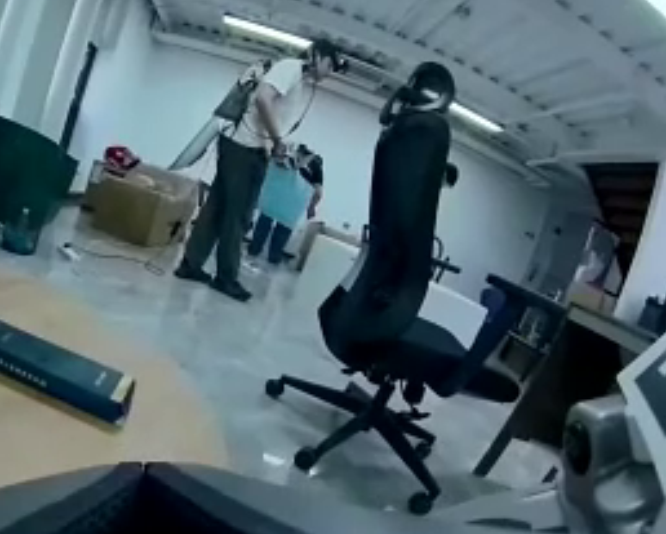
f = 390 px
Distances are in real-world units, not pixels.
How far is pixel column 323, row 383 located from pixel column 473, row 238? Roughly is fine.
Around 413 cm.
Need depth of pixel column 473, row 238 from the camera. Roughly is fine.
Around 544 cm.
Estimate the real-world distance between pixel column 383, row 290 and pixel column 6, row 176. Roughly is fine.
Around 196 cm.
Find the depth of pixel column 323, row 383. Roughly is fine.
Around 184 cm.
closer to camera: pixel column 40, row 248 or pixel column 419, row 282?
Pixel column 419, row 282.
Guess how far pixel column 383, row 290 is from the lens. Roughly is fine.
Around 118 cm.
